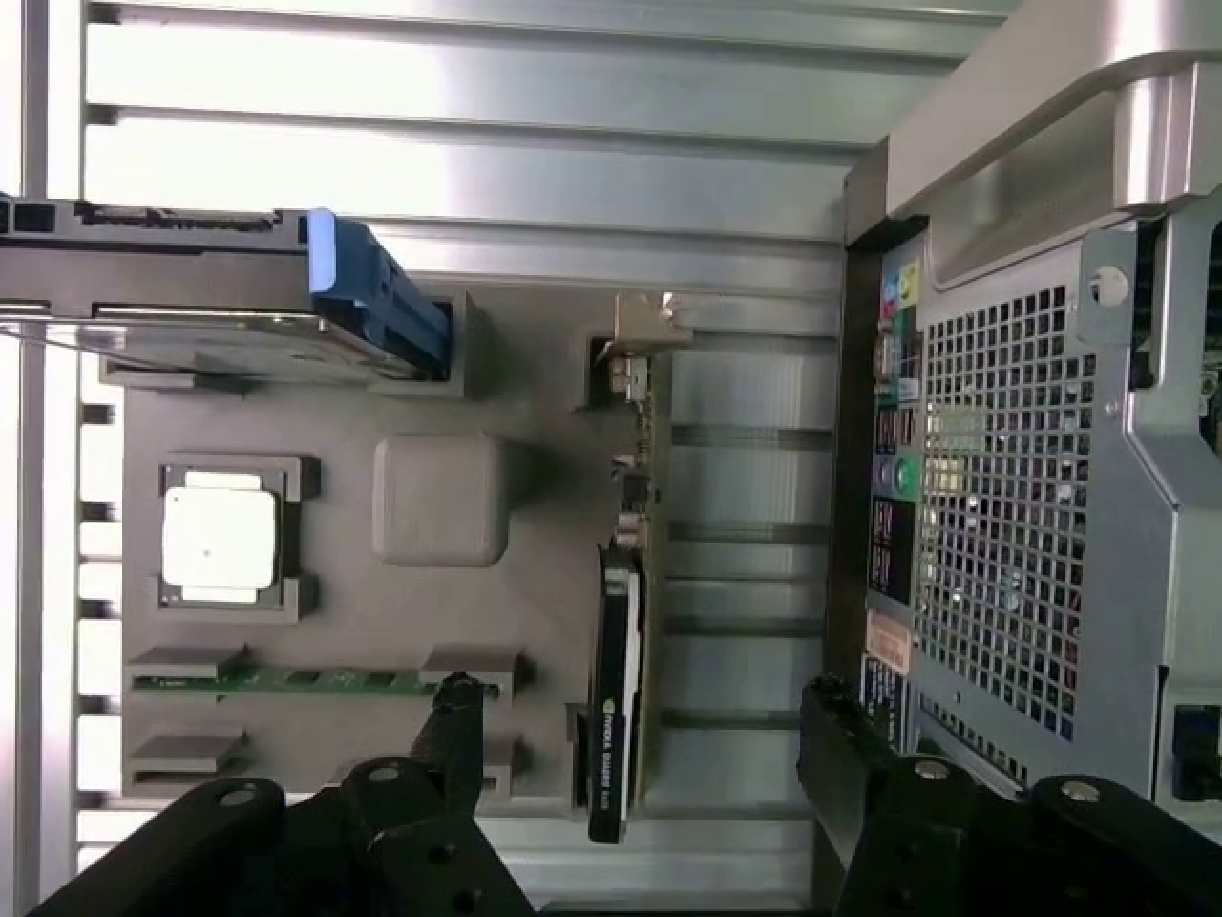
For someone facing the lens head-on, which arm, right or left, could reach the memory stick located at x=289, y=677 without crossing their body?
=> Right.
Drag the memory stick located at x=289, y=677 horizontally toward the nearest side edge of the frame. Which of its sides is at the back, right or left?
=> Right.
